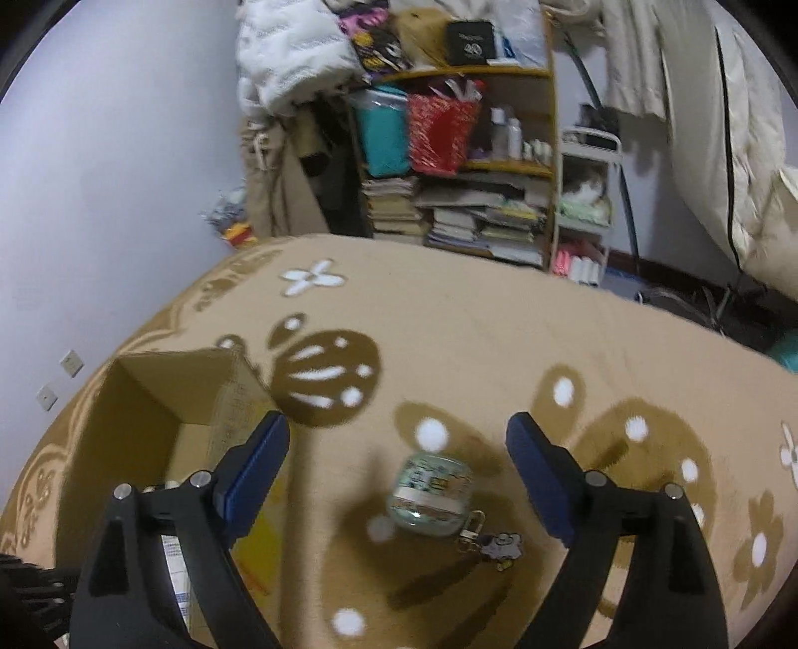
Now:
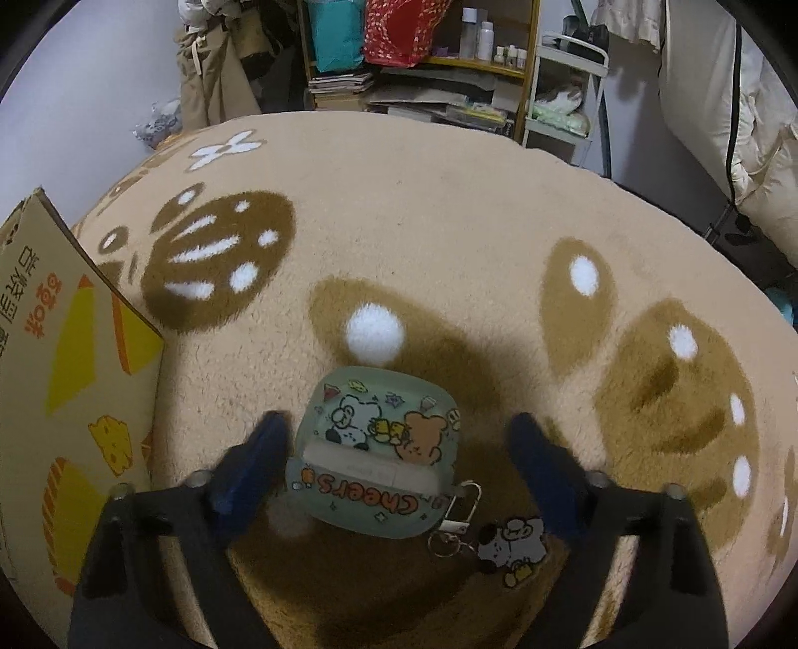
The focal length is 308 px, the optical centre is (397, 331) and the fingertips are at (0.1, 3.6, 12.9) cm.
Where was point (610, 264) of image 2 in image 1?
[585, 380]
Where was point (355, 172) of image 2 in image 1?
[418, 320]
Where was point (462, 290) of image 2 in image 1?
[482, 408]
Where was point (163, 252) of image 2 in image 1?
[283, 368]
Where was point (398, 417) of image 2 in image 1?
[443, 477]
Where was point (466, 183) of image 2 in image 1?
[493, 328]
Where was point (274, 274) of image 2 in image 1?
[371, 396]
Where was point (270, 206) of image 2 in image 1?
[361, 345]
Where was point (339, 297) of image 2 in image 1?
[411, 413]
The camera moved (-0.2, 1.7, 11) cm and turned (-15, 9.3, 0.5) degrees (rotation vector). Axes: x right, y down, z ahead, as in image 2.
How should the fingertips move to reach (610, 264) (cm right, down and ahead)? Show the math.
In image 1: (585, 380)
Lens distortion: too large to triangulate
Depth by eye ≈ 15.1 cm
Right of the camera ≈ 12.9 cm
Down from the camera ≈ -4.1 cm
From the fingertips = (right, down, depth) - fingertips = (12.9, -4.1, 15.1) - (0.1, 3.6, 12.9) = (12.8, -7.7, 2.2) cm
Would the fingertips close on that exact spot? no
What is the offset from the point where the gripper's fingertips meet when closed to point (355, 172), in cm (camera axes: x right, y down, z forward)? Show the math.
In image 1: (418, 320)
Lens distortion: too large to triangulate
Depth by eye ≈ 19.5 cm
Right of the camera ≈ -2.9 cm
Down from the camera ≈ -11.1 cm
From the fingertips = (right, down, depth) - fingertips = (-2.9, -11.1, 19.5) - (0.1, 3.6, 12.9) = (-3.0, -14.7, 6.6) cm
Would the fingertips close on that exact spot? no
